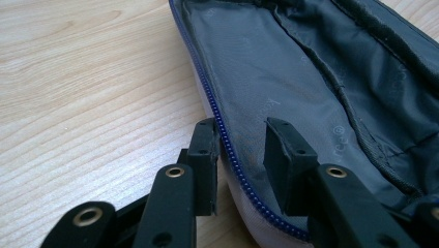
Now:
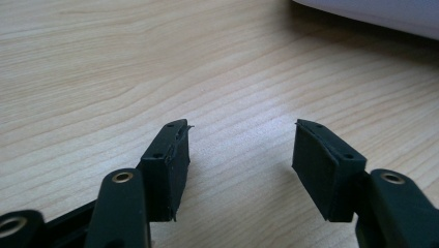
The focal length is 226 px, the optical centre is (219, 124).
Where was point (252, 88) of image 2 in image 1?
[118, 121]
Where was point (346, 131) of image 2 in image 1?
hidden
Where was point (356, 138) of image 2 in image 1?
hidden
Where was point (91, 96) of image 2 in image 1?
out of view
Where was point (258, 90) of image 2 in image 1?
[123, 123]
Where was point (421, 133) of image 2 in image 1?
hidden
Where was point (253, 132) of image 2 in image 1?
[108, 168]
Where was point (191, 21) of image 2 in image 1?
[72, 56]
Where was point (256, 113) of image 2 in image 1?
[116, 147]
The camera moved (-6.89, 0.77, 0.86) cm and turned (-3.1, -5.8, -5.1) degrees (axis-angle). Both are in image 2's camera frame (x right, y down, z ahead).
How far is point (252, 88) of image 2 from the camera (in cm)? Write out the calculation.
Same point in image 1: (118, 121)
Lens distortion: small
With the camera's turn undone = (118, 121) rotated by (3.1, 5.8, 5.1) degrees = (145, 101)
Parallax in x = 145 - 252 = -107 px
Pixels from centre = 145 - 219 = -74 px
Depth = (focal length * move right - pixels from centre * move ahead) / parallax = (226 * (-6.89) - (-74) * 0.86) / (-107) = (-1557.14 - (-63.64)) / (-107) = -1493.5 / (-107) = 14.0 cm
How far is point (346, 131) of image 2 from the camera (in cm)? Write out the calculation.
Same point in image 1: hidden, so can't triangulate
Depth: about 12.4 cm
